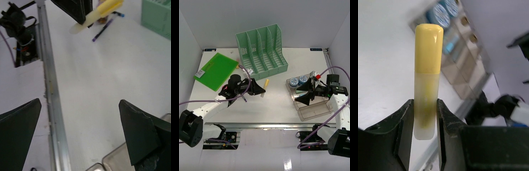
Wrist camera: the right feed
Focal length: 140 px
- What would you say the width of the marker @ <427, 64> is? Use m. Round it.
- 0.02 m
- Longest side of the marker @ <427, 64> — how long?
A: 0.19 m B: 0.31 m C: 0.12 m D: 0.07 m
- C: 0.12 m
